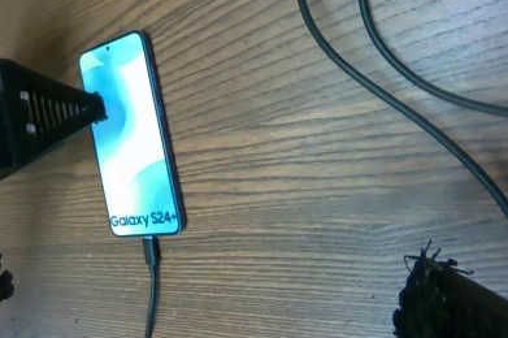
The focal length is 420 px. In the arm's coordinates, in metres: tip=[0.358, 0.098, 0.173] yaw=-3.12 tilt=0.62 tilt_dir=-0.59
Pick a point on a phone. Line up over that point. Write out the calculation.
Phone: at (131, 137)
Where the gripper would land: (360, 160)
Offset right in the image: about -0.172 m
Offset up in the image: about 0.004 m
Image right, in the arm's axes = (cos(yaw), sin(yaw)) = (cos(-3.12), sin(-3.12)) = (-1.000, -0.022)
Image up, in the arm's axes = (-sin(yaw), cos(yaw)) = (0.022, -1.000)
Move = offset right * image right + offset up * image up = -0.172 * (-1.000, -0.022) + 0.004 * (0.022, -1.000) = (0.172, 0.000) m
New position = tip + move = (0.358, 0.098) + (0.172, 0.000) = (0.530, 0.098) m
Length of the move = sqrt(0.172^2 + 0.000^2) = 0.172 m
Already lined up (within 0.02 m)? 0.172 >= 0.02, so no
